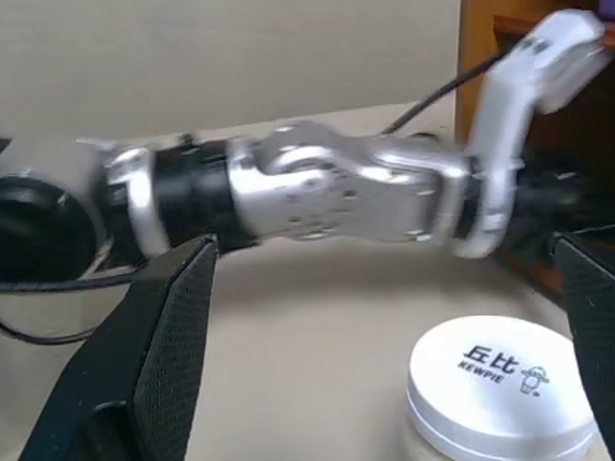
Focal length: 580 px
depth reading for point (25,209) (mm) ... 260
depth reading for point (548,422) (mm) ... 153
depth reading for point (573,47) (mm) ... 260
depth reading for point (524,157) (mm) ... 296
